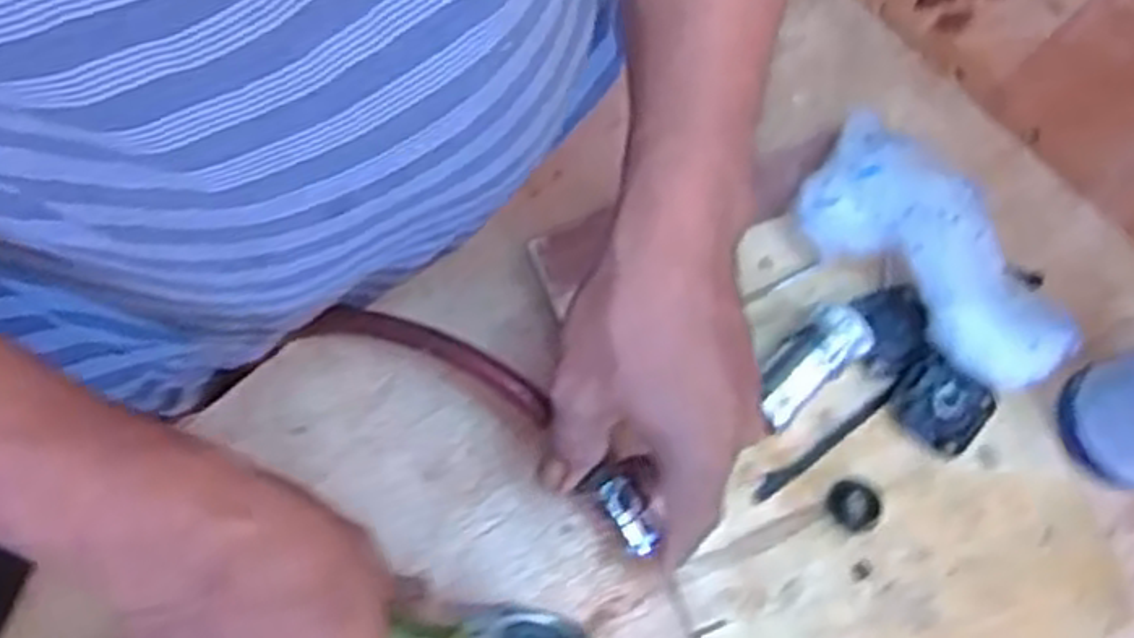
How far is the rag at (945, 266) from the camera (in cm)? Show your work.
Edges: (825, 156), (1065, 361)
True size ≈ 15.6 cm
Size in the image = √((1065 − 825)² + (361 − 156)²) = 316 px
Focal length ≈ 1050 px
Depth = focal length × true size / size in the image = 1050 × 15.6 / 316 = 51.8 cm
